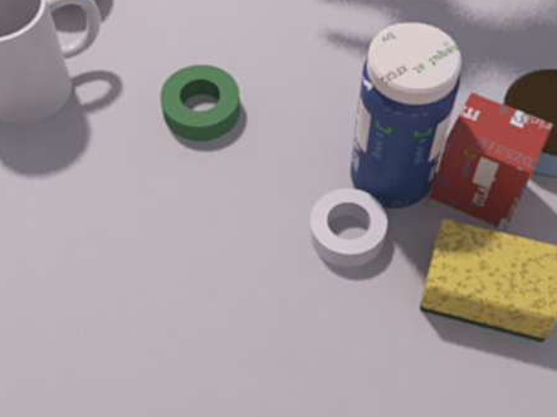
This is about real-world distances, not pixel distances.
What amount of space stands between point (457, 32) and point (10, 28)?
370 mm

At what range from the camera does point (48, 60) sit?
2.207ft

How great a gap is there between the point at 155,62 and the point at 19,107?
119 millimetres

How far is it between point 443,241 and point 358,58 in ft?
0.683

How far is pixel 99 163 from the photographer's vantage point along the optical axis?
687 mm

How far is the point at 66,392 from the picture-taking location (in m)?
0.590

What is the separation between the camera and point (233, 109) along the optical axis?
0.692m

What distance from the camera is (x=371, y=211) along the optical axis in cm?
64.2

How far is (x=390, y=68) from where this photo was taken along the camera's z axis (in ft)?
1.828

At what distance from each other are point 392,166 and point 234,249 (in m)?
0.131

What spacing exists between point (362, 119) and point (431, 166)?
66 mm

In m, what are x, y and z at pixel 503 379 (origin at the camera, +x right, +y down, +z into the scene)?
(0.152, 0.116, 0.594)

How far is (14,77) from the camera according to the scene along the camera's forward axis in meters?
0.662

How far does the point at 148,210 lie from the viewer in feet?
2.182

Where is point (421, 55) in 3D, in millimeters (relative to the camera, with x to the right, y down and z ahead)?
(91, -97, 563)

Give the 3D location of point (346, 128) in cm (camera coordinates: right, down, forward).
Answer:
(5.4, -6.4, 70.6)

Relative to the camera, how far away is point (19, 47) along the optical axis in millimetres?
641
